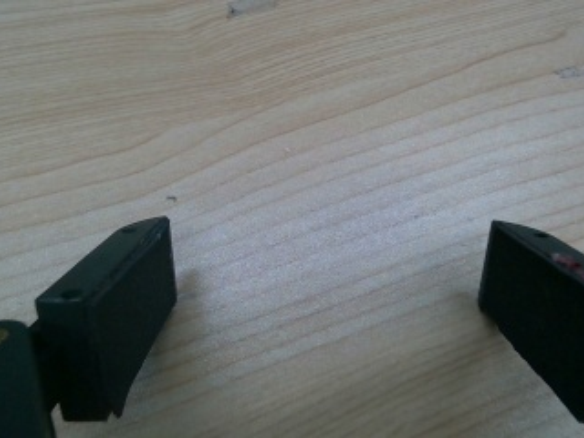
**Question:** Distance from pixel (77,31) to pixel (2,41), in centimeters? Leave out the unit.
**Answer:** 3

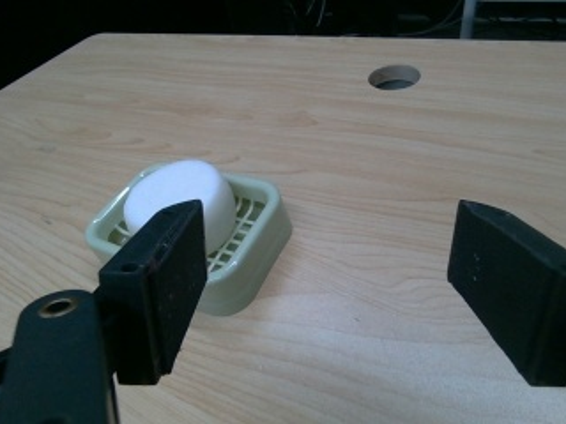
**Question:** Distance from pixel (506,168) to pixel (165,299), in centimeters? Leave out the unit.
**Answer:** 26

